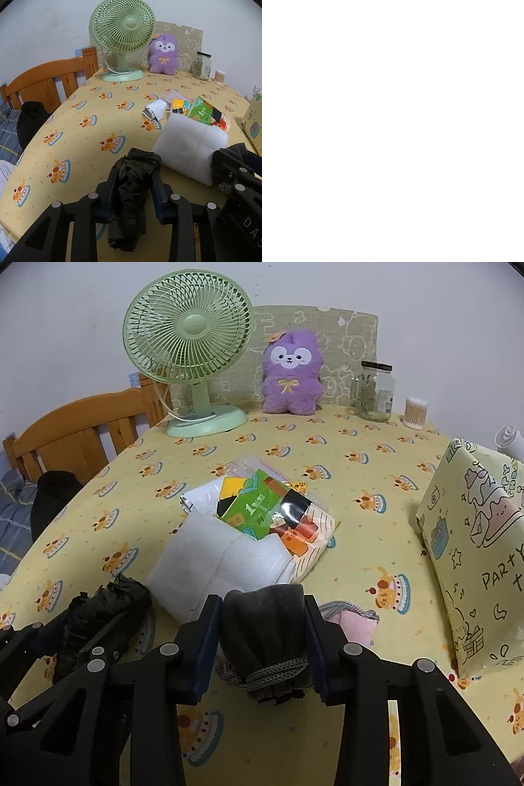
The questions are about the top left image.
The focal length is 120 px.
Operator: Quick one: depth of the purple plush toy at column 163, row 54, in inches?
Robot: Approximately 18.2 inches
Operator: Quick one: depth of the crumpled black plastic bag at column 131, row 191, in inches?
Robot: Approximately 3.5 inches
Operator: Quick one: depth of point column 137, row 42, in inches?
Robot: Approximately 13.0 inches
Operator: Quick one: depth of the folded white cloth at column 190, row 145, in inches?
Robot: Approximately 5.2 inches
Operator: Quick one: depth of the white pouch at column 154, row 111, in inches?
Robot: Approximately 8.7 inches
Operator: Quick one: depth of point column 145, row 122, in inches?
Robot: Approximately 8.8 inches
